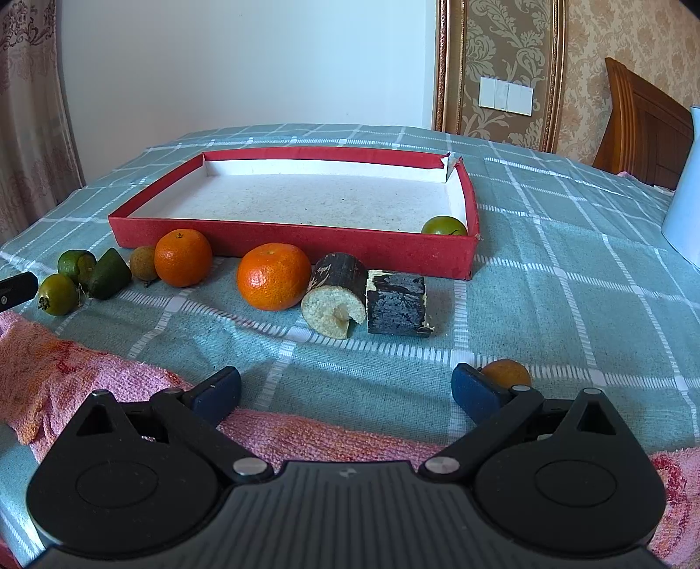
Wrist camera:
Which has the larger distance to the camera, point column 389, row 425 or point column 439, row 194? From the camera's viewpoint, the farther of point column 389, row 425 and point column 439, row 194 is point column 439, row 194.
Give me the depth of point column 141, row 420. The camera sees point column 141, row 420 at a depth of 7.5 cm.
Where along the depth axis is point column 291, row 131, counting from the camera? Point column 291, row 131 appears at a camera distance of 60.3 cm.
